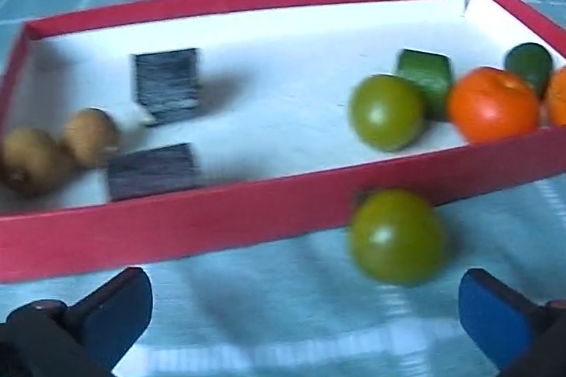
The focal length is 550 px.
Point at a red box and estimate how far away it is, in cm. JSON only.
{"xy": [283, 53], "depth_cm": 32.1}
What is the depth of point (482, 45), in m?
0.35
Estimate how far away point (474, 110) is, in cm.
23.2
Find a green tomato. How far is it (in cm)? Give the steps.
Position in the image: (393, 235)
Edge pixels: (348, 237), (444, 237)
Apparent span = 444 - 348 = 96 px
Real span ≈ 3.2 cm
Distance = focal length × real span / apparent span = 550 × 3.2 / 96 = 18.3 cm
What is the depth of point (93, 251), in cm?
17.4
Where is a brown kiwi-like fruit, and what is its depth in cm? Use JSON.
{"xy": [92, 132], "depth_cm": 21.7}
